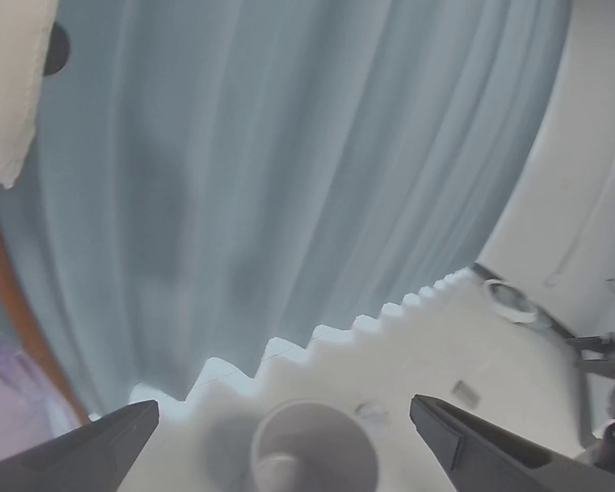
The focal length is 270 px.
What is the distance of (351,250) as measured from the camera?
69.1cm

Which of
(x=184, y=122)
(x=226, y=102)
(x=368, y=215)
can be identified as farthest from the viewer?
(x=368, y=215)

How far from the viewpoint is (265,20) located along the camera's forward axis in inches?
12.47

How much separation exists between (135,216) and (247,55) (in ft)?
0.930

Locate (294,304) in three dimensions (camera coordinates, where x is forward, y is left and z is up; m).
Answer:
(0.818, 0.037, -0.178)

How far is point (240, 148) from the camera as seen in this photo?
43.0 cm

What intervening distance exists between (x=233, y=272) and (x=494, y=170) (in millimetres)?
1362

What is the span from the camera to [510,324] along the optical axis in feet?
4.864

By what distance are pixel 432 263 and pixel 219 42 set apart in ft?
4.284

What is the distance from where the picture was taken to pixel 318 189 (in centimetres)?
46.8

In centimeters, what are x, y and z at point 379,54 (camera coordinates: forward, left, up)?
(48.7, -15.2, 38.7)

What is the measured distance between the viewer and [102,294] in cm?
37.1

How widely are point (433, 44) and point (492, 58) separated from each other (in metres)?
0.397

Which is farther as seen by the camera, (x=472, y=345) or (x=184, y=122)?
(x=472, y=345)

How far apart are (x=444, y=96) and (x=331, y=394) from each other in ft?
2.972

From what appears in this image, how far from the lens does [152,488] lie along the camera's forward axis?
14.90 inches

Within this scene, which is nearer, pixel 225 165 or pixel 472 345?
pixel 225 165

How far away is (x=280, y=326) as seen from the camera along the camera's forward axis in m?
0.879

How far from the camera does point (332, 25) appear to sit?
34.8 centimetres

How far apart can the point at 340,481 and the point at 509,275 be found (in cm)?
213.0

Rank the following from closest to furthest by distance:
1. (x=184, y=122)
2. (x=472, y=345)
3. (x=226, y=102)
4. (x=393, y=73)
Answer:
(x=184, y=122) → (x=226, y=102) → (x=393, y=73) → (x=472, y=345)

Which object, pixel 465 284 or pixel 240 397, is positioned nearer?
pixel 240 397

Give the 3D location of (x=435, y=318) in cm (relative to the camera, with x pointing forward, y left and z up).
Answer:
(131.1, -66.1, -35.8)
